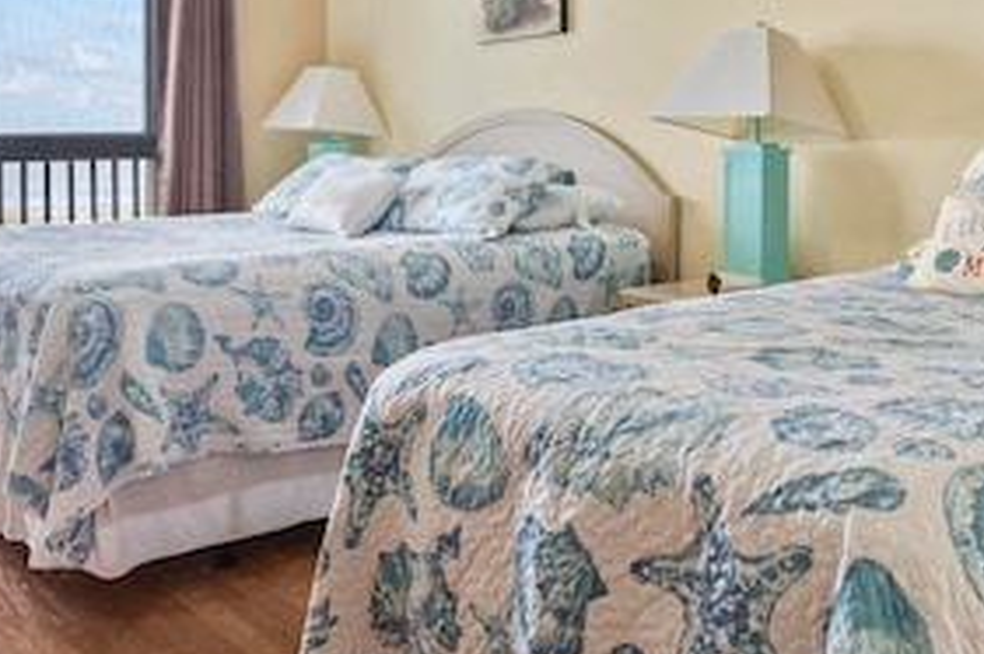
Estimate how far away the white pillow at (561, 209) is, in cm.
376.0
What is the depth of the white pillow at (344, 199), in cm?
377.1
